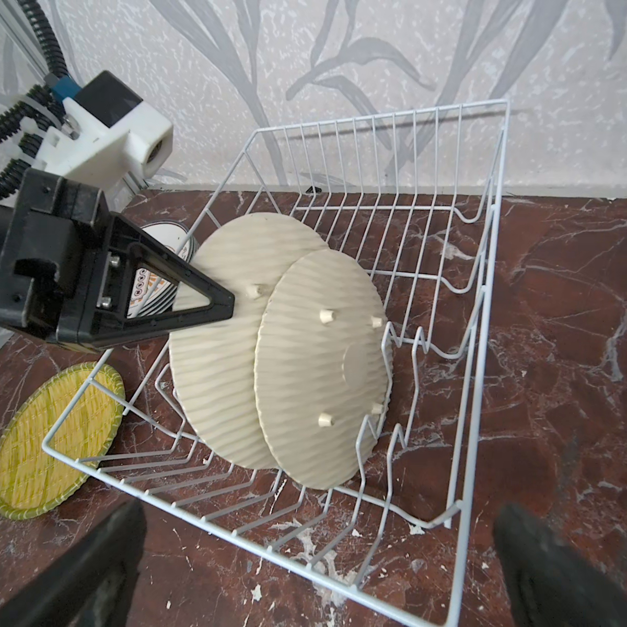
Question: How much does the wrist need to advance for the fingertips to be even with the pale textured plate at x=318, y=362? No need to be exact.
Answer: 15 cm

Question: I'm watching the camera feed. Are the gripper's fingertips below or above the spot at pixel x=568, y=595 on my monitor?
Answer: above

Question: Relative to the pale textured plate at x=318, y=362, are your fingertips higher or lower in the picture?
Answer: lower

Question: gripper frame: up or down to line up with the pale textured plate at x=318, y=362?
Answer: down

